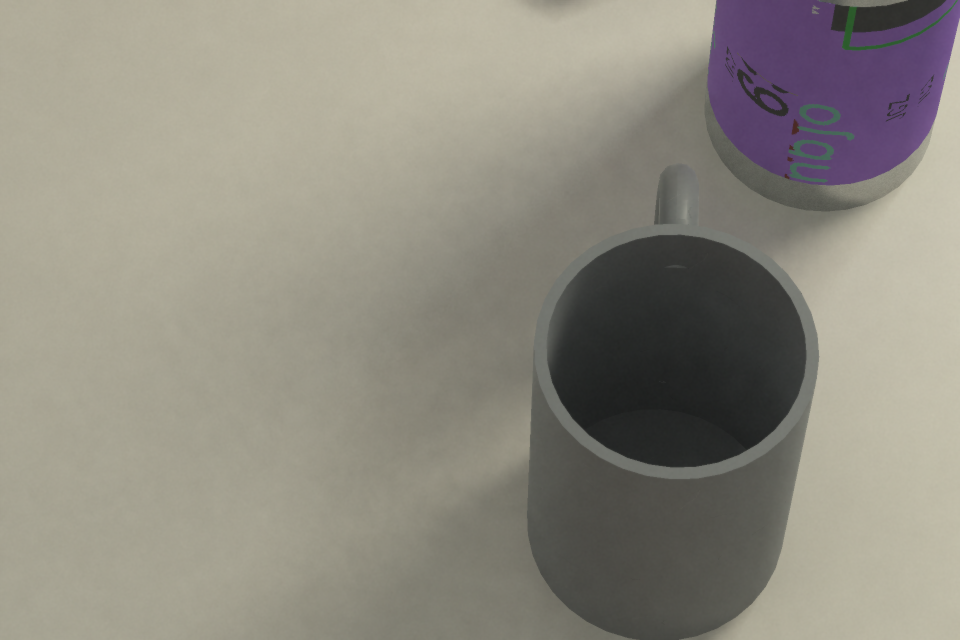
1. From the camera, how far is pixel [647, 76]?
Approx. 98.6 centimetres
2. Find the distance between the mug at pixel [667, 391] and pixel [821, 5].
Approx. 11.6 centimetres
3. Estimate depth: the mug at pixel [667, 391].
Approx. 92.4 centimetres
4. Let me know the depth of pixel [643, 504].
Approx. 83.2 centimetres
5. What is the depth value of pixel [164, 19]?
Approx. 99.4 centimetres
6. Between pixel [647, 76] and pixel [164, 19], how far is it?
Approx. 13.9 centimetres
